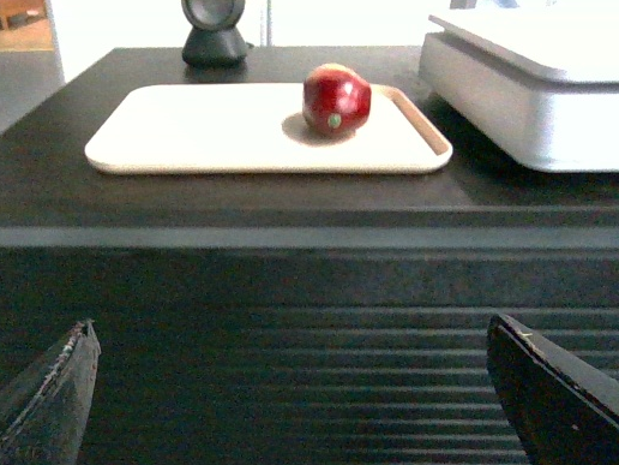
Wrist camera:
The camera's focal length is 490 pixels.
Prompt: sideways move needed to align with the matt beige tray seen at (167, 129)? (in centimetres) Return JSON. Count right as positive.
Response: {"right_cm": -8.5}

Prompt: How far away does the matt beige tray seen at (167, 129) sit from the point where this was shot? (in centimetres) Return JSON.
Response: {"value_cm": 47.3}

